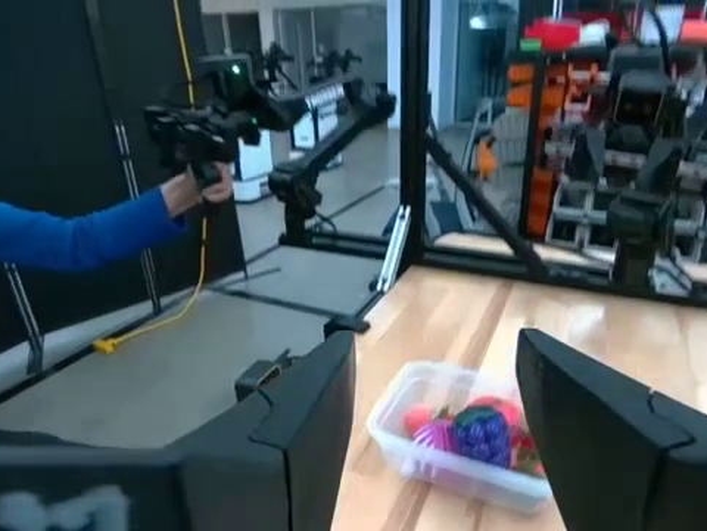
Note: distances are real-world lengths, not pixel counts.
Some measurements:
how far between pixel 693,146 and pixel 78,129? From pixel 693,146 to pixel 78,129 it is 2.27 m.
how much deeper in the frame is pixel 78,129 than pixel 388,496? The camera's distance to pixel 78,129 is greater than its distance to pixel 388,496 by 1.70 m.
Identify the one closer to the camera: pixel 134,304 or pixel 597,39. Comparing how far pixel 134,304 and pixel 597,39 are from the camera, the nearer is pixel 597,39.
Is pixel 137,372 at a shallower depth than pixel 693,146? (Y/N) N
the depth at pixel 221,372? The distance between the lens and pixel 221,372 is 1.98 m.
